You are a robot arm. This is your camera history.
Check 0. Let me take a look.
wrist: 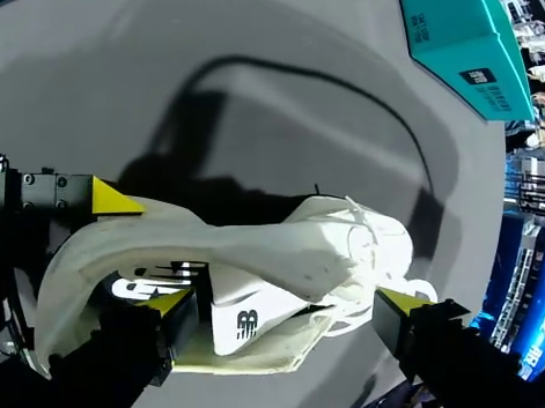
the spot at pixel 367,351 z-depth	0.293 meters
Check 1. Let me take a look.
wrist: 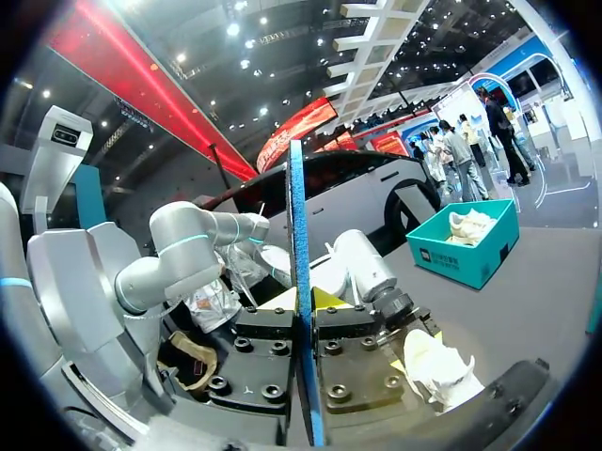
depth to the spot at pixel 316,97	6.164 meters
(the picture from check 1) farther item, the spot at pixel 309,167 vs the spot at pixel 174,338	the spot at pixel 309,167
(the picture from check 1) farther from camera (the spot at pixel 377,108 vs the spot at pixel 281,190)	the spot at pixel 377,108
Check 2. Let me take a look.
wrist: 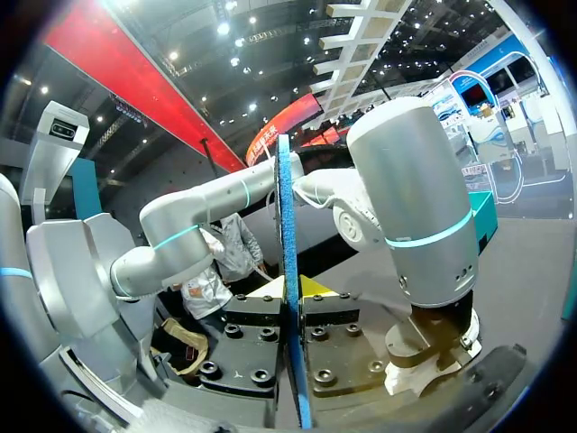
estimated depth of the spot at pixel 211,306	1.196 meters
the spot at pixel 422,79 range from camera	5.547 meters
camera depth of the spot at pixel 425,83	5.552 meters
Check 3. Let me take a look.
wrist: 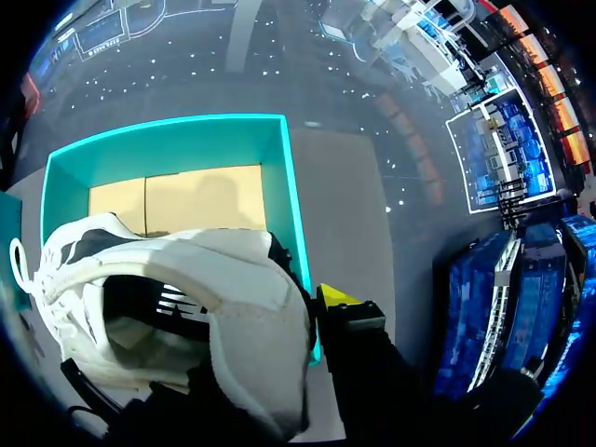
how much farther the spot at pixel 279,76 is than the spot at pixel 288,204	0.184 meters
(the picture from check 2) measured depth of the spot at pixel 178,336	1.402 meters
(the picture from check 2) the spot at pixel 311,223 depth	2.712 meters
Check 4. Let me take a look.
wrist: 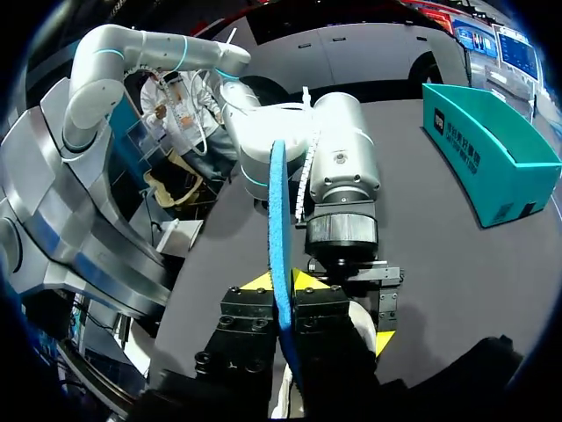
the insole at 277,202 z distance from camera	0.095 meters
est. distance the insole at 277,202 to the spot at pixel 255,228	0.293 meters
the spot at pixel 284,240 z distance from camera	0.093 meters
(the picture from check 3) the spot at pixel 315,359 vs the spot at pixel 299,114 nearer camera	the spot at pixel 315,359
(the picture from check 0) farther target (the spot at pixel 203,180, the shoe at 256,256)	the spot at pixel 203,180
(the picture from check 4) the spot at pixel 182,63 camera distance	0.294 meters
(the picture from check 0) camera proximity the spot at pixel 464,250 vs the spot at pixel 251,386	the spot at pixel 251,386
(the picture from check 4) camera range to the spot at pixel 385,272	0.163 meters
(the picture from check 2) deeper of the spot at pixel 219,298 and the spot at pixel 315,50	the spot at pixel 315,50
